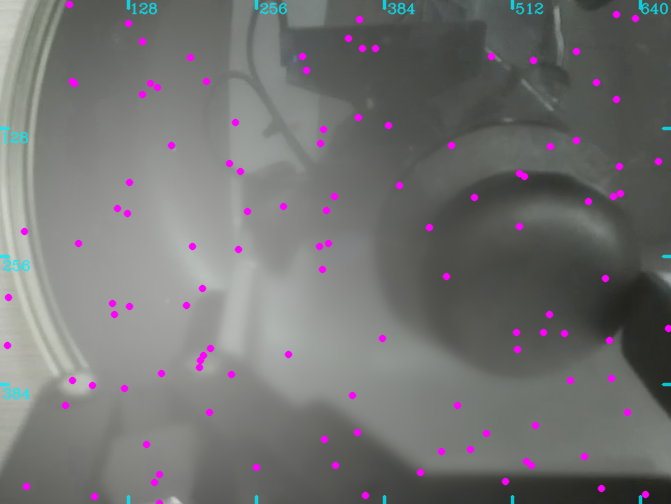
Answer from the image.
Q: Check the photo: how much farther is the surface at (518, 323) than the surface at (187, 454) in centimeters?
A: Looks like 4.0 centimeters.
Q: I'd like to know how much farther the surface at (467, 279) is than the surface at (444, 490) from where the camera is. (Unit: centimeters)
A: By about 6.7 centimeters.
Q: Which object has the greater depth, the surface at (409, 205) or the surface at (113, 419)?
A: I think the surface at (409, 205).
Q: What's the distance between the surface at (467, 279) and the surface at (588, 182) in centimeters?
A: Around 3.5 centimeters, point to point.
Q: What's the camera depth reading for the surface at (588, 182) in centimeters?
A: It's about 16.0 centimeters away.
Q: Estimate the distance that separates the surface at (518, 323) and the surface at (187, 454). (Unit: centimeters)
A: Roughly 7.7 centimeters.
